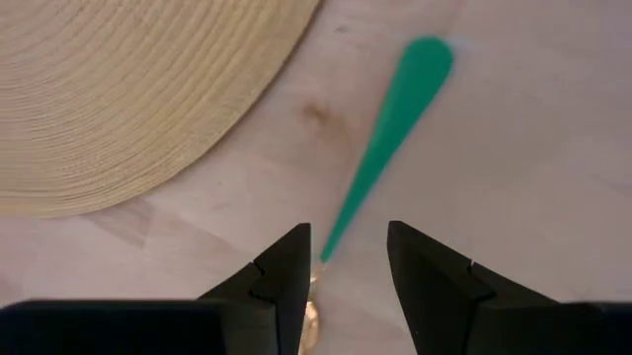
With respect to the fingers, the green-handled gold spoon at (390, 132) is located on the right.
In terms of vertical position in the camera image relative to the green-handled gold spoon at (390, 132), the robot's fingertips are further down.
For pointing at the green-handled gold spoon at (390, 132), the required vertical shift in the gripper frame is up.
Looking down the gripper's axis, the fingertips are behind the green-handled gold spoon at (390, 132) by 2.2 centimeters.
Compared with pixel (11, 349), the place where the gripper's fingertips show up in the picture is higher.
